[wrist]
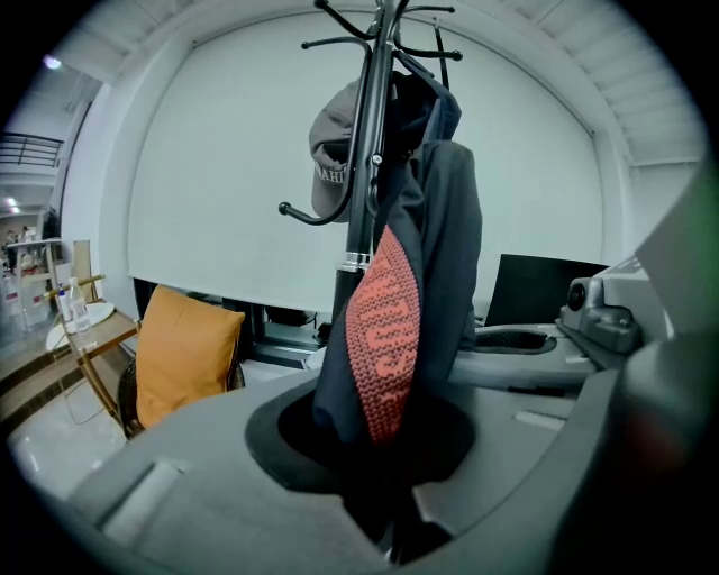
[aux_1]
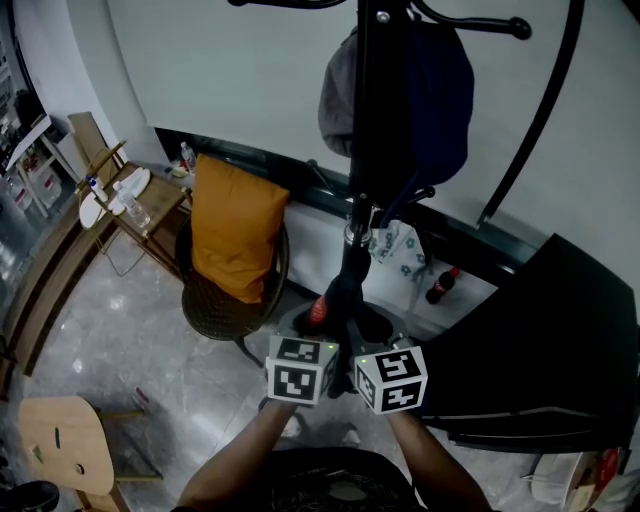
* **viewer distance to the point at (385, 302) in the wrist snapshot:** 7 centimeters.
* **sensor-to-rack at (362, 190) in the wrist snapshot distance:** 18 centimeters.
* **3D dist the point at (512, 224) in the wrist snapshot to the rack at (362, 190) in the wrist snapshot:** 79 centimeters.
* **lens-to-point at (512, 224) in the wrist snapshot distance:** 57 centimeters.
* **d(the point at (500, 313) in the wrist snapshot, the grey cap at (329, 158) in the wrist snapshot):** 54 centimeters.
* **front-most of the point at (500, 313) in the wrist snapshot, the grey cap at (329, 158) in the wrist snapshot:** The grey cap at (329, 158) in the wrist snapshot.
